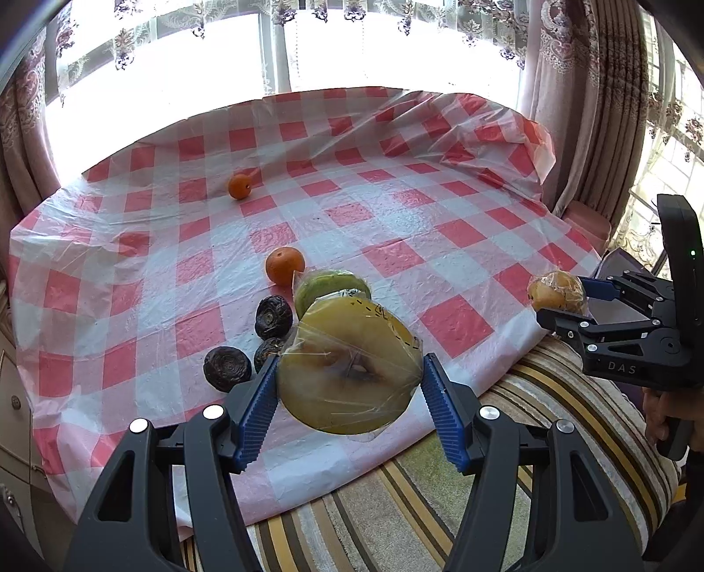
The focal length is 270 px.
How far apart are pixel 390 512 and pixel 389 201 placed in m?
0.394

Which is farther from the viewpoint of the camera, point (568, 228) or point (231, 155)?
point (231, 155)

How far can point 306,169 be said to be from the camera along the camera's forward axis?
516mm

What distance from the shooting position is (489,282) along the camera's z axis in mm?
276

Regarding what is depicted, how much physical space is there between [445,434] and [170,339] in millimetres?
266

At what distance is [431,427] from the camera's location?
173 millimetres

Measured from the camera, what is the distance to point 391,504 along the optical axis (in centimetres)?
13.0

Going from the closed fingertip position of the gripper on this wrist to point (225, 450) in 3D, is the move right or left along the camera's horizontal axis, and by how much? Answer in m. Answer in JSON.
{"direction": "left", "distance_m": 0.036}

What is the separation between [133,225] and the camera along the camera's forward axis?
0.340m

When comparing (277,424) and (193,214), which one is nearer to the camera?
(277,424)

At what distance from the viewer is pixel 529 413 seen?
15.8cm

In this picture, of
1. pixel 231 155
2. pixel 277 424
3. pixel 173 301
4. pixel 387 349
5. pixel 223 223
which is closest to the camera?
pixel 387 349

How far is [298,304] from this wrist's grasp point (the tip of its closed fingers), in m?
0.094

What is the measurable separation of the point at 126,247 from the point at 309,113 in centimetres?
47.2

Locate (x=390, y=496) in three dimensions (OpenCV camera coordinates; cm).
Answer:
(2.3, 12.9, 13.5)

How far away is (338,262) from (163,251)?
0.919ft

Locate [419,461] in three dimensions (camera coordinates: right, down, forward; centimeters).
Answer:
(4.4, 11.4, 15.4)

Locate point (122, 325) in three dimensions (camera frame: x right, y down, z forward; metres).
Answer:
(-0.282, 0.041, 0.240)

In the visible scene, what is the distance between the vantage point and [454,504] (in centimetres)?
11.8

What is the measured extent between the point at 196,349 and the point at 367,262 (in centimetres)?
20.3

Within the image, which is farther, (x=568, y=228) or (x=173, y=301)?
(x=568, y=228)

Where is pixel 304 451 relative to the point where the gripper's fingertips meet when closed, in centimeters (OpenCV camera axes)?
(-3.4, 7.7, 3.5)

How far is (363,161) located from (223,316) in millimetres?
447

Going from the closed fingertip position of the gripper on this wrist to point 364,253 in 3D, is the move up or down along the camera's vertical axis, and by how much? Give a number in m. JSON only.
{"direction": "up", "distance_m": 0.080}

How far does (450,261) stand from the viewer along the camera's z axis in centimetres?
30.0

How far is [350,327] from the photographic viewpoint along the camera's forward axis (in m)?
0.113

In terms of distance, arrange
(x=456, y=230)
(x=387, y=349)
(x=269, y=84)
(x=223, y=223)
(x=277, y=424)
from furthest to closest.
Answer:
1. (x=269, y=84)
2. (x=223, y=223)
3. (x=456, y=230)
4. (x=277, y=424)
5. (x=387, y=349)
